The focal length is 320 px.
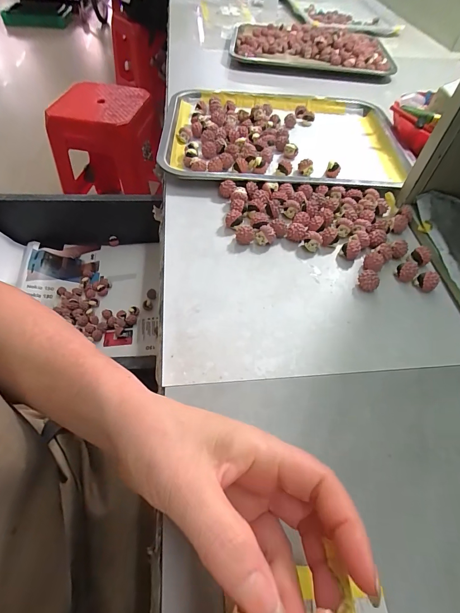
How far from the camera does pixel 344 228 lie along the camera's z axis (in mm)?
357

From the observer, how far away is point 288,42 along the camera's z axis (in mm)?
751

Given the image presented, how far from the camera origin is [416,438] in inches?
9.30

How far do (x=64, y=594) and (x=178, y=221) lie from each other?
0.338 meters

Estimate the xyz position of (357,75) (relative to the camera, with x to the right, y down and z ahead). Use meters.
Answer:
(0.262, -0.476, 0.656)

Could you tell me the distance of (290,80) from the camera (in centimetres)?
67.4

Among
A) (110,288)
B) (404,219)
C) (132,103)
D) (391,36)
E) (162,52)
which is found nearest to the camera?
(404,219)

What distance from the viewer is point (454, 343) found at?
290 mm

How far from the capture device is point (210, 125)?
0.469m

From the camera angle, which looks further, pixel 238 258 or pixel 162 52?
pixel 162 52

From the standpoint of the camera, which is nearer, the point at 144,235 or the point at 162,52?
the point at 144,235

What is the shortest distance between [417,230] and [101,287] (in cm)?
57.2

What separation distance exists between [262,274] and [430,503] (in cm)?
22.4

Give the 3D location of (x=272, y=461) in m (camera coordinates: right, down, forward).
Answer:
(0.021, 0.079, 0.163)

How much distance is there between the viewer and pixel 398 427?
240 millimetres

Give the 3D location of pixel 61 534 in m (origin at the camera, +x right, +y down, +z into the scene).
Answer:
(-0.128, 0.173, 0.242)

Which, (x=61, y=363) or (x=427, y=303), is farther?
(x=427, y=303)

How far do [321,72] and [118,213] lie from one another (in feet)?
1.694

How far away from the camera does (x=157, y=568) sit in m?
0.189

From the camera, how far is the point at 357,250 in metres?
0.335

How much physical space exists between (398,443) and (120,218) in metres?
0.672

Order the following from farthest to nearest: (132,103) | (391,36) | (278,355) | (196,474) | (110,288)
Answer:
(132,103)
(391,36)
(110,288)
(278,355)
(196,474)

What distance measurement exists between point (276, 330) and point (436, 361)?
14.1cm
